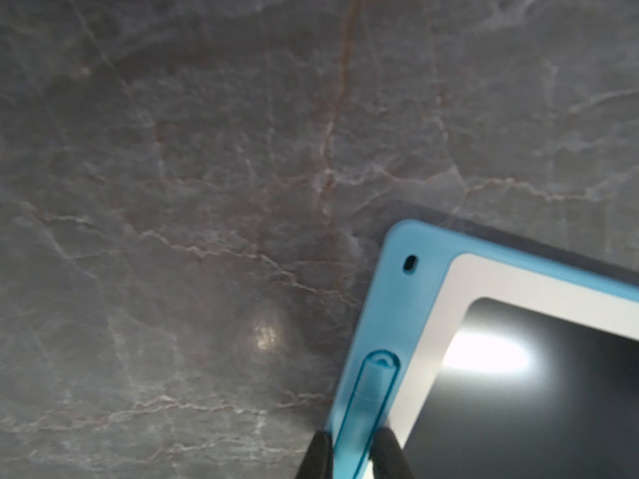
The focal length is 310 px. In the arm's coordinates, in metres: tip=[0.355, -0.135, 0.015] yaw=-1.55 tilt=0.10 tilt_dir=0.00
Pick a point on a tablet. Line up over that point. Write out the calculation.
Tablet: at (582, 405)
Going straight down, the gripper lands at: (343, 447)
Gap right in the image ≈ 0.066 m
Gap up in the image ≈ 0.017 m
Image right, in the arm's axes = (cos(yaw), sin(yaw)) = (cos(-1.55), sin(-1.55)) = (0.021, -1.000)
Image up, in the arm's axes = (-sin(yaw), cos(yaw)) = (1.000, 0.021)
Move = gap right * image right + gap up * image up = 0.066 * (0.021, -1.000) + 0.017 * (1.000, 0.021) = (0.018, -0.066) m
New position = tip + move = (0.355, -0.135) + (0.018, -0.066) = (0.373, -0.201) m
Distance to move = sqrt(0.018^2 + (-0.066)^2) = 0.068 m
Lined up to begin with (within 0.02 m)? 0.068 >= 0.02, so no
